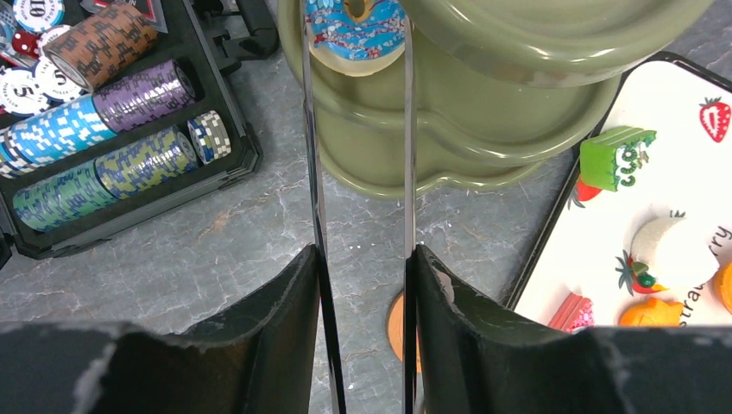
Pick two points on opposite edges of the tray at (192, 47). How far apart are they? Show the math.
Actual size ≈ 22.6 cm
Edges: (51, 256), (236, 56)
Apparent size = √((236 - 51)² + (256 - 56)²) = 272 px
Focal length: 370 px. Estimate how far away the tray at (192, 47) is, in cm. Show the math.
Depth = focal length · actual size / apparent size = 370 · 22.6 / 272 = 30.7 cm
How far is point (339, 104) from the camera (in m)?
0.222
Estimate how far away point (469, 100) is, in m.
0.231
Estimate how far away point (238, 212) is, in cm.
35.6
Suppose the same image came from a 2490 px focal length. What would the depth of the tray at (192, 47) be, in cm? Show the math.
Depth = focal length · actual size / apparent size = 2490 · 22.6 / 272 = 206.9 cm
